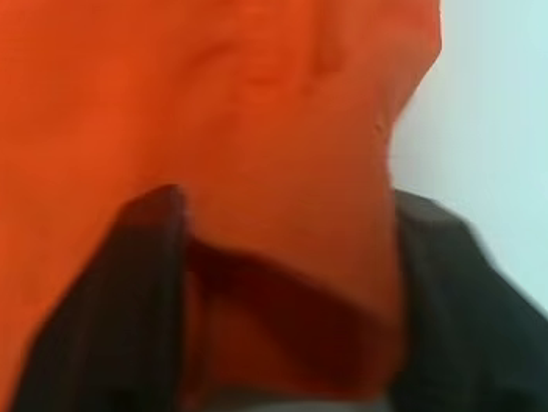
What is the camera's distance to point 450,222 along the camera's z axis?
80 millimetres

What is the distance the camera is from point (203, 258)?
0.258 ft

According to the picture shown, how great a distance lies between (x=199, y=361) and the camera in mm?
85

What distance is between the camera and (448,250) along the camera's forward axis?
8.2 cm

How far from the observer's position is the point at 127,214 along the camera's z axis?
0.259 feet

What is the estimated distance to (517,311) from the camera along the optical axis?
0.076 metres

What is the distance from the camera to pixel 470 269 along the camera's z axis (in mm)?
79
